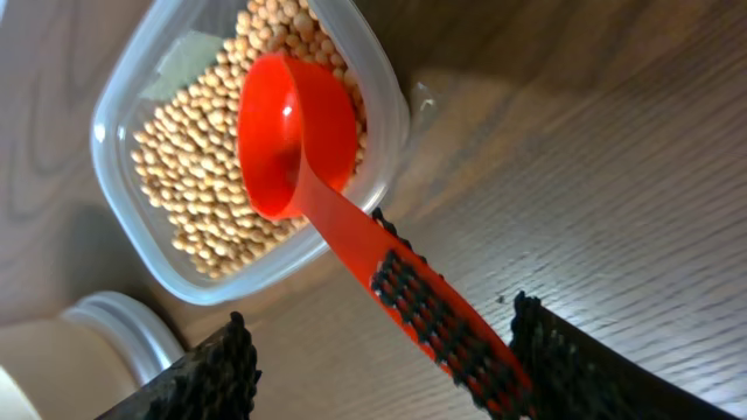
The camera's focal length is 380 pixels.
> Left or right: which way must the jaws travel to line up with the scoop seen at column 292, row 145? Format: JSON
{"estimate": "left"}
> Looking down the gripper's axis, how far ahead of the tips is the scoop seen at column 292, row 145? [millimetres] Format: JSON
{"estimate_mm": 87}
